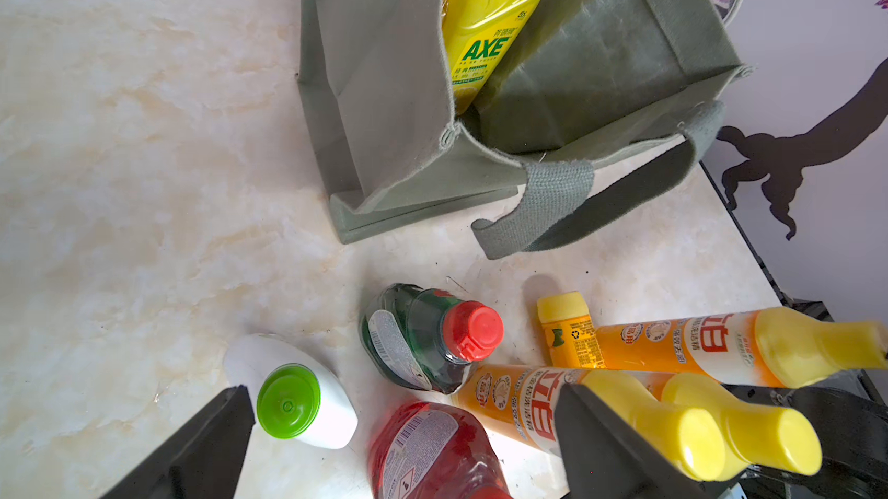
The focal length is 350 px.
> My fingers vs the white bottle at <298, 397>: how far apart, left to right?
left: 0.047 m
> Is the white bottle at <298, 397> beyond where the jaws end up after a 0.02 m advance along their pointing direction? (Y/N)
Y
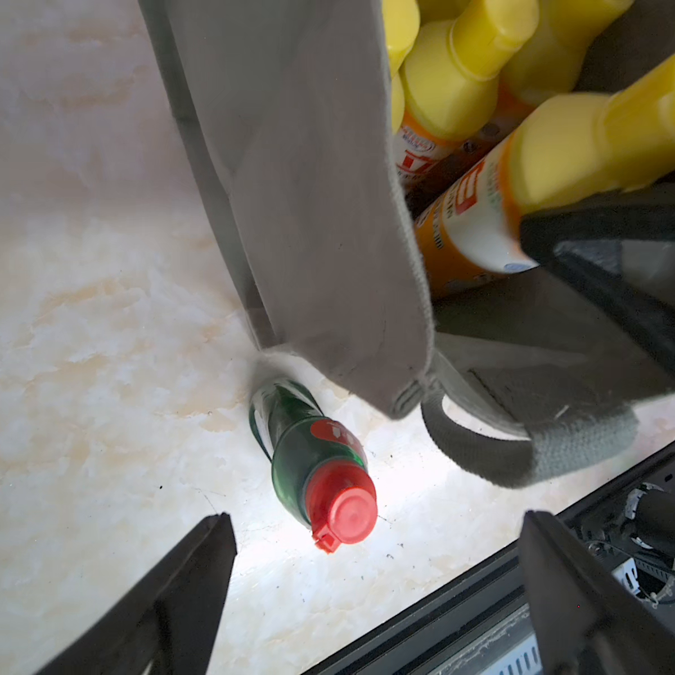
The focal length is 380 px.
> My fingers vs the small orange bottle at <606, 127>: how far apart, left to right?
right: 0.074 m
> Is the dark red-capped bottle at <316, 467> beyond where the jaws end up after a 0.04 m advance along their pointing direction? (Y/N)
Y
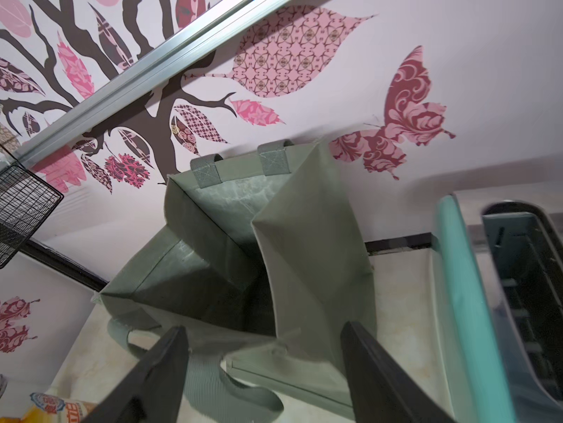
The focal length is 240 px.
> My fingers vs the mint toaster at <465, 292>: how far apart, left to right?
right: 0.167 m
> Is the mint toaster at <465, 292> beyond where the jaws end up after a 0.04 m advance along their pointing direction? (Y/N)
Y
